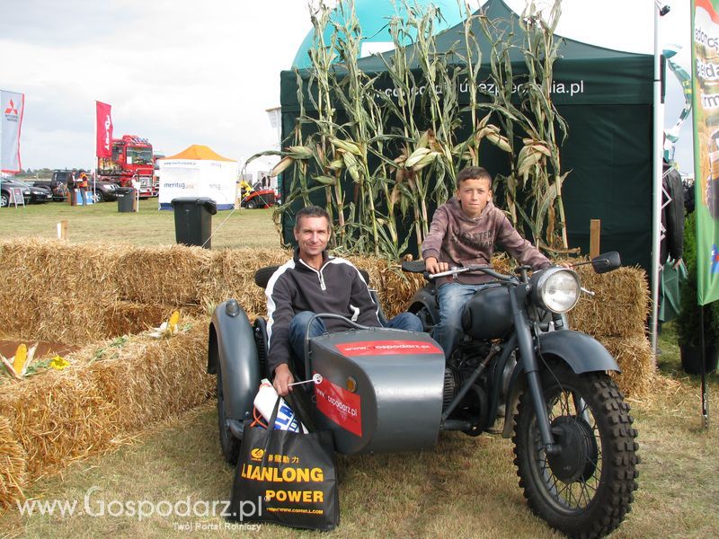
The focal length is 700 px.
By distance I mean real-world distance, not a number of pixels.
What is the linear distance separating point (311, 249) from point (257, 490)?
115 cm

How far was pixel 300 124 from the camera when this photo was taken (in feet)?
19.1

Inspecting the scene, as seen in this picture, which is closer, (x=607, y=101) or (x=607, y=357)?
(x=607, y=357)

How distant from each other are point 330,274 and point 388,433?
3.53 ft

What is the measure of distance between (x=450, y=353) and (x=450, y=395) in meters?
0.27

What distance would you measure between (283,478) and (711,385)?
3449mm

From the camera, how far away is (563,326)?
10.3 feet

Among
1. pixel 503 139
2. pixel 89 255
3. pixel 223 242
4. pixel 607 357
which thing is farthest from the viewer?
pixel 223 242

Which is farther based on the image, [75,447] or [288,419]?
[75,447]

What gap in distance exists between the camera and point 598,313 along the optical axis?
4672mm

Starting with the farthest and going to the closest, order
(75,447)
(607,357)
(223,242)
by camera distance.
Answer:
(223,242) > (75,447) > (607,357)

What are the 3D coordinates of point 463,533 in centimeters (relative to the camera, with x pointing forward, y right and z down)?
(268, 40, 101)

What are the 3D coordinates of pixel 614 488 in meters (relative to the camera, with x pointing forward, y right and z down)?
(2.38, 0.87, 0.74)

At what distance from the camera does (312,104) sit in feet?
20.1

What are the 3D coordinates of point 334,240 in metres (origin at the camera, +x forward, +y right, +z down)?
(5.69, -0.20, -0.24)

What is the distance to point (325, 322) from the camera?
3.22 meters

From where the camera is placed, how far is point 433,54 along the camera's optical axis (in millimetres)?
5473

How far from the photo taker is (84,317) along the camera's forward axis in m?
6.36

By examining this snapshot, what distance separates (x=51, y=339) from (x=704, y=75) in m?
5.74

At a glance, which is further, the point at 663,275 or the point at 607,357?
the point at 663,275

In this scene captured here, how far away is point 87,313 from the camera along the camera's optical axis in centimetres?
636

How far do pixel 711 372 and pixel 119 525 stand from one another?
13.7ft

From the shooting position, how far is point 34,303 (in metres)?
6.64
